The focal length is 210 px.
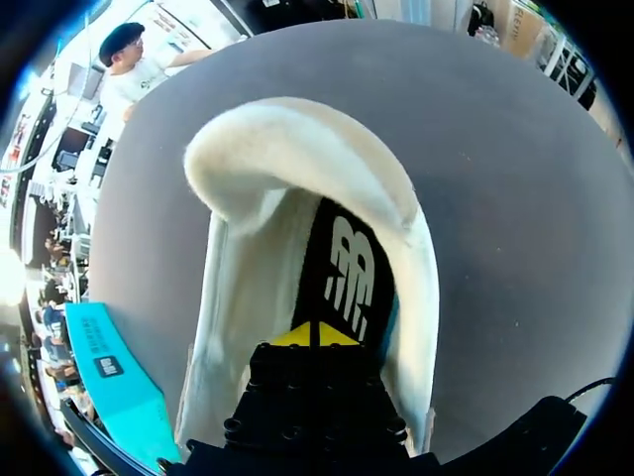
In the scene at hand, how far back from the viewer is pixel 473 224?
0.116 metres

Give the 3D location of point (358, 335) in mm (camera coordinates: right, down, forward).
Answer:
(22, 48, 99)

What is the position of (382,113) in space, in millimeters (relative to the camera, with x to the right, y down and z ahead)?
(56, -107, 144)

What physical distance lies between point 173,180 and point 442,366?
344 mm

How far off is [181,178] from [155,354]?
0.262 meters

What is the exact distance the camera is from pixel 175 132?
0.797 feet

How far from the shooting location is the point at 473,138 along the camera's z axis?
0.118 m

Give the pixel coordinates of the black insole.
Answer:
[352, 269]

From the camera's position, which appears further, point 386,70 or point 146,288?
point 146,288

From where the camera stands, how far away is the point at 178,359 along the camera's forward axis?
0.193m

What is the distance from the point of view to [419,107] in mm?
134

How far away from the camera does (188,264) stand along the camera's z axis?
19.4 cm

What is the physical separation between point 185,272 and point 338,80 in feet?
0.831

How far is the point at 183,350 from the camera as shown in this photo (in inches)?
7.47

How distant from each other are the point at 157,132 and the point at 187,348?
379 mm

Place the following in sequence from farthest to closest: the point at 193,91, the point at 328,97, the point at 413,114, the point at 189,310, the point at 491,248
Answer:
the point at 193,91 → the point at 189,310 → the point at 328,97 → the point at 413,114 → the point at 491,248

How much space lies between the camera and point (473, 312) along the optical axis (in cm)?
11.0

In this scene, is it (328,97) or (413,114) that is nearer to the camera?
(413,114)
